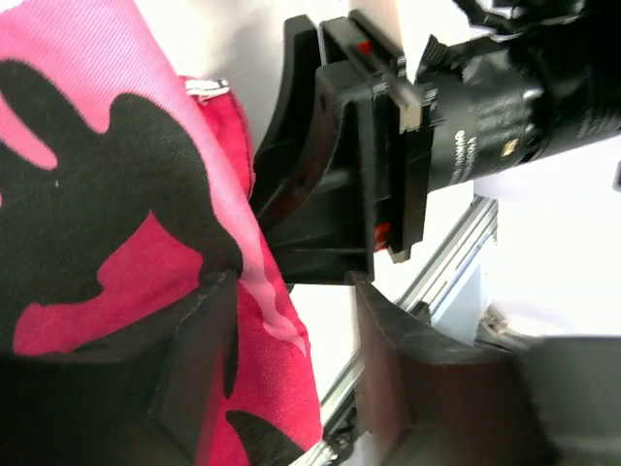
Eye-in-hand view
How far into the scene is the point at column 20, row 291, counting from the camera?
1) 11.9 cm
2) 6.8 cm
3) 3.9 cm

1

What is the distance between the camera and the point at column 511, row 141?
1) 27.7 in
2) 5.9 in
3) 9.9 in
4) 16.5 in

2

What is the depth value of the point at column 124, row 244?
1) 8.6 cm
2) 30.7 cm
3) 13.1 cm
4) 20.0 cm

3

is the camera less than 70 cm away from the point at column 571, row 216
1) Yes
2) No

1

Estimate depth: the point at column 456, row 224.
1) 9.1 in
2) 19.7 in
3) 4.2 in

2

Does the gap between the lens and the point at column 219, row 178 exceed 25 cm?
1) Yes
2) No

2

